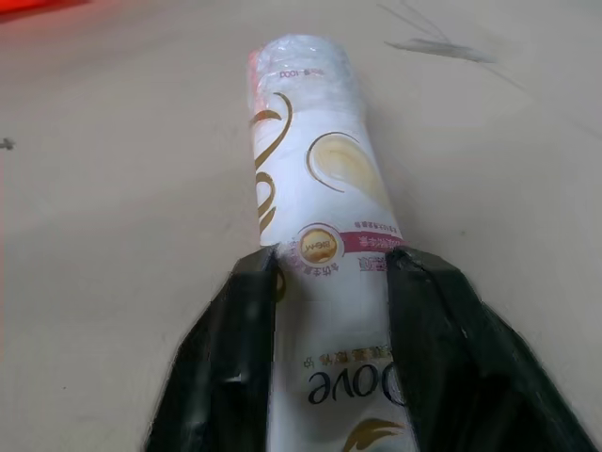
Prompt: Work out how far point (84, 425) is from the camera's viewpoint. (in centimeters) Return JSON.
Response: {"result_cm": 9.8}

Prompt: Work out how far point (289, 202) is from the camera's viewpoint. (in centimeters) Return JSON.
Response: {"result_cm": 10.8}

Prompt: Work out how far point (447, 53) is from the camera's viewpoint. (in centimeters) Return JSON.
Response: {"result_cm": 20.7}

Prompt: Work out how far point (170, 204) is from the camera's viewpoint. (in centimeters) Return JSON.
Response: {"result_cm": 13.9}

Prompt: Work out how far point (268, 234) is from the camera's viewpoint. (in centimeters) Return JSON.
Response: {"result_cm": 10.7}

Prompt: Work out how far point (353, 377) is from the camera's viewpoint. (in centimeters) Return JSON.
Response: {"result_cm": 8.4}

